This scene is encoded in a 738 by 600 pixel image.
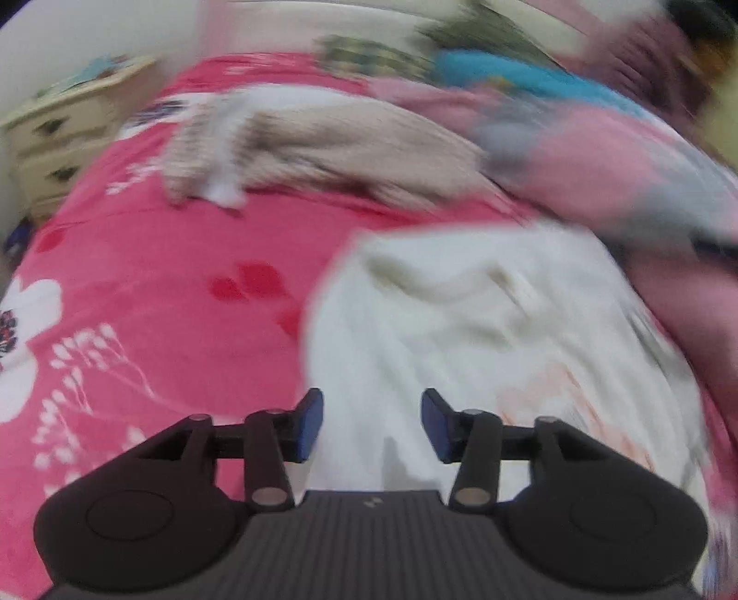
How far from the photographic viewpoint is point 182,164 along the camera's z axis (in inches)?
13.29

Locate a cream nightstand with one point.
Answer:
(55,135)

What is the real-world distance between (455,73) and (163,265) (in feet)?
2.19

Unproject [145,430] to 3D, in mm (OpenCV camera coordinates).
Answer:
(-177, 90, 213)

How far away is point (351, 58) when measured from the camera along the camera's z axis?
28.89 inches

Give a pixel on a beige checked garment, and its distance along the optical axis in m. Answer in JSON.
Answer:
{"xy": [331, 148], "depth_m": 0.402}

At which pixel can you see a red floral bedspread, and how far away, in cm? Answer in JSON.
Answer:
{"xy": [151, 277], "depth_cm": 29.4}

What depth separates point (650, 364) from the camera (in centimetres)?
30.7

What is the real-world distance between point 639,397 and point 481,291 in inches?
8.83

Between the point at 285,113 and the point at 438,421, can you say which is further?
the point at 285,113

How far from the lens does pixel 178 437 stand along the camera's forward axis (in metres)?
0.08

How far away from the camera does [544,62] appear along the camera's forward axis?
0.79 meters

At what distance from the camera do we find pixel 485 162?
0.52 meters

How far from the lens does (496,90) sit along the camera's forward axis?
19.27 inches

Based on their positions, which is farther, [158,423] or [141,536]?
[158,423]

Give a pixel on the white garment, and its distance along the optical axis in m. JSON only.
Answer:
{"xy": [485, 333], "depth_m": 0.323}

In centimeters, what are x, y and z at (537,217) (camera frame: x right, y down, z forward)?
(26.1, -15.3, 48.6)

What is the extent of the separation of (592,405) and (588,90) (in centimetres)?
49.5

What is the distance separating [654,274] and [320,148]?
520 millimetres

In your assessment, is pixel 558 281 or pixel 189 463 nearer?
pixel 189 463

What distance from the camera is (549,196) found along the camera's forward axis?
0.45 m
